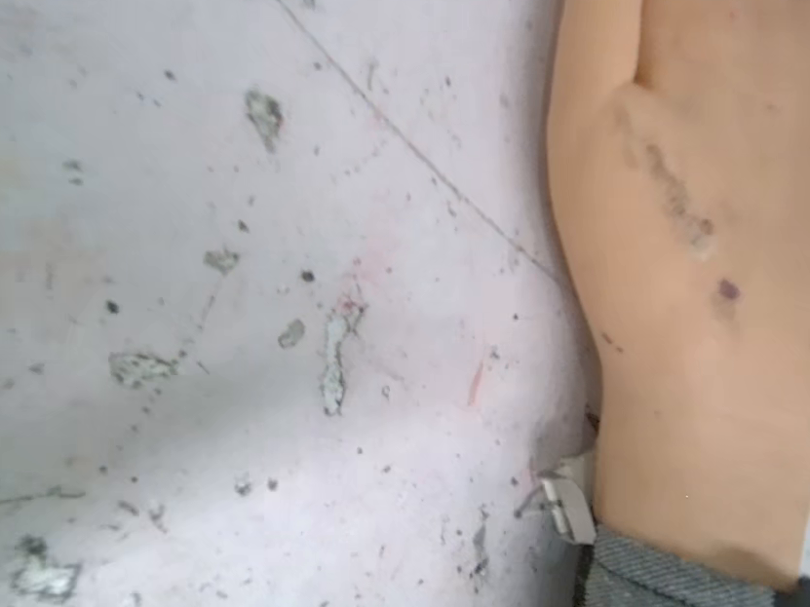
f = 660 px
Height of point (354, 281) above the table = 0.000 meters.
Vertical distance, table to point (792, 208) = 0.037 meters.
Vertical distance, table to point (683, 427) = 0.029 meters.
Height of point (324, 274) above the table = 0.000 meters.
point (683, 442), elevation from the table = 0.029 meters.
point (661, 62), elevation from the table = 0.020 meters.
